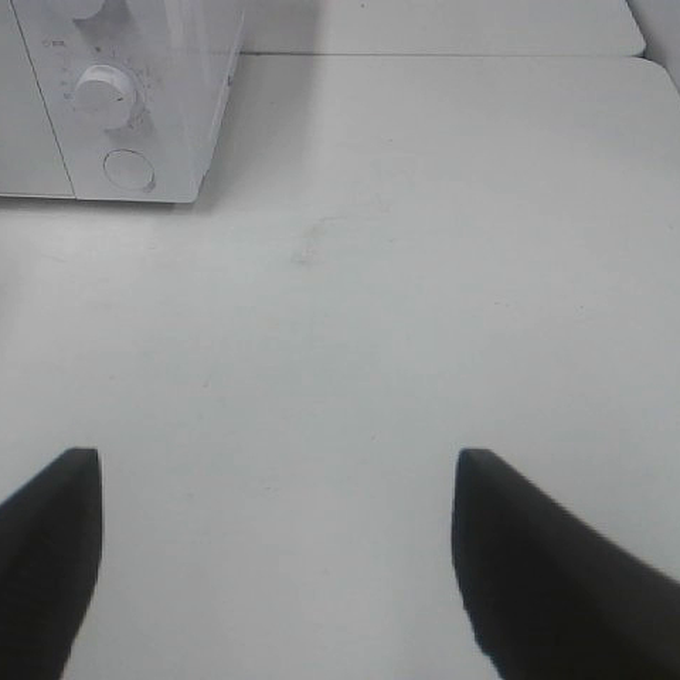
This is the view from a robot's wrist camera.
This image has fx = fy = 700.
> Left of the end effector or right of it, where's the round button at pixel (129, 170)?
left
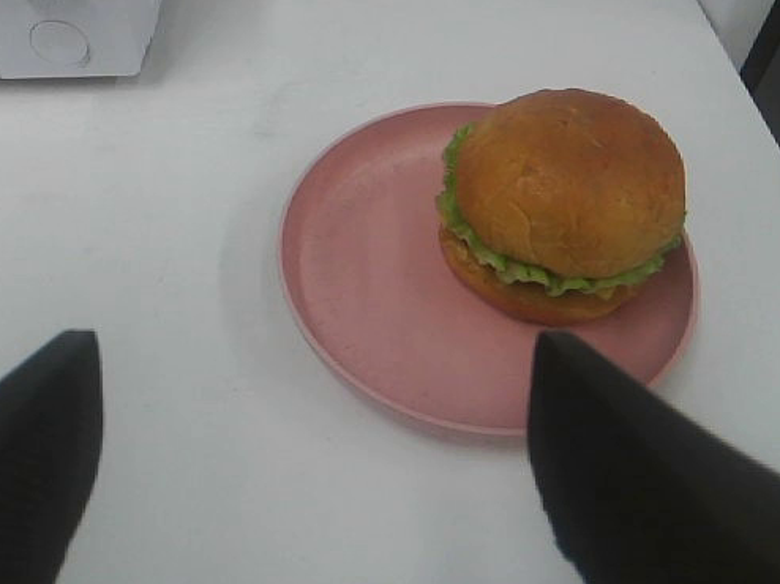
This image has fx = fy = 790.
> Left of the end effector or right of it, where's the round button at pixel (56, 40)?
left
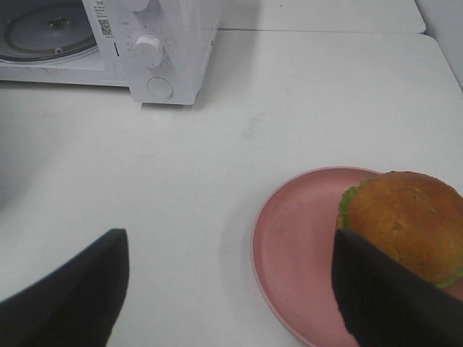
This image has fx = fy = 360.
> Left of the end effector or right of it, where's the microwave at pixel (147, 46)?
left
